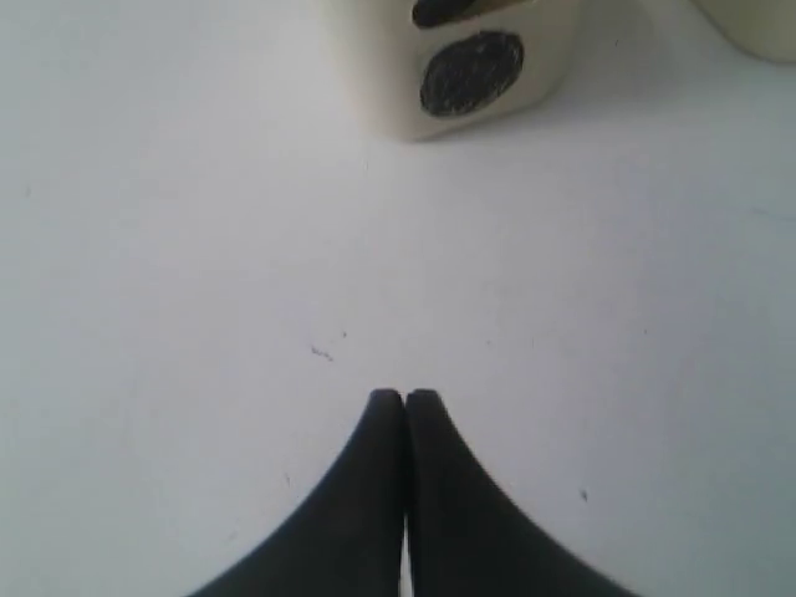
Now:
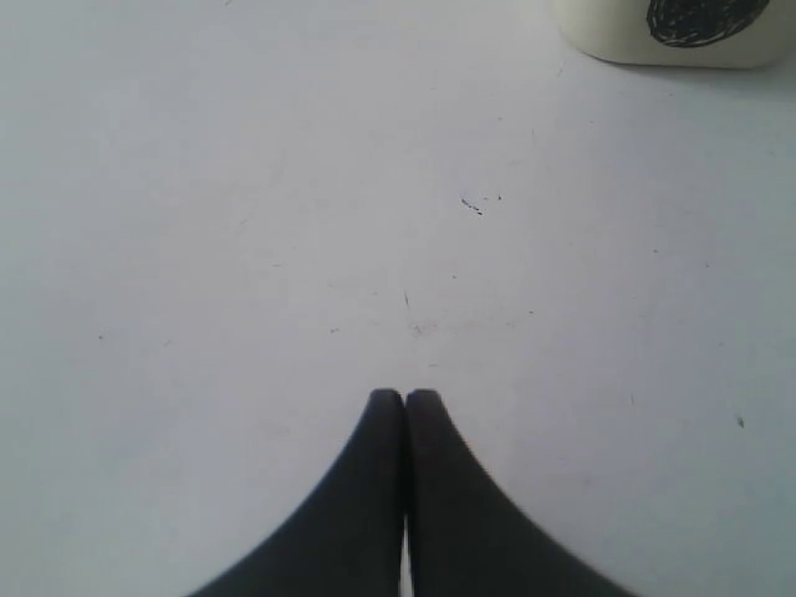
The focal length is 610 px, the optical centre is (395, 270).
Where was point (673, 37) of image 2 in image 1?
[453, 111]
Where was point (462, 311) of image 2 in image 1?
hidden
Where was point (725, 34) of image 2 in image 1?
[498, 92]
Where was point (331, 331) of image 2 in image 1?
[231, 551]
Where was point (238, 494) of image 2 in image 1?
out of view
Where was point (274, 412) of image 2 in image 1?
out of view
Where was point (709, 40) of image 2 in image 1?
[486, 101]
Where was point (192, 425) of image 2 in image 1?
out of view
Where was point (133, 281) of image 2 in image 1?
[43, 567]
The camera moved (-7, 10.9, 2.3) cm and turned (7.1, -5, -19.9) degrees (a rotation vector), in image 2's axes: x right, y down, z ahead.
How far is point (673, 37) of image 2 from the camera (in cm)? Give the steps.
Match in image 1: (453, 111)
Lens distortion: small
With the camera's turn undone = (453, 111) rotated by (-7.1, 5, 19.9) degrees = (542, 224)
Parallax in y = 224 - 37 = 187 px
Pixels from centre = 224 - 270 = -46 px
Depth = (focal length * move down - pixels from centre * move ahead) / parallax = (610 * 10.9 - (-46) * 2.3) / 187 = (6649 - (-105.8)) / 187 = 6754.8 / 187 = 36.1 cm
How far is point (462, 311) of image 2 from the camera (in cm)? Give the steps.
Match in image 1: hidden, so can't triangulate
Depth: about 26.3 cm
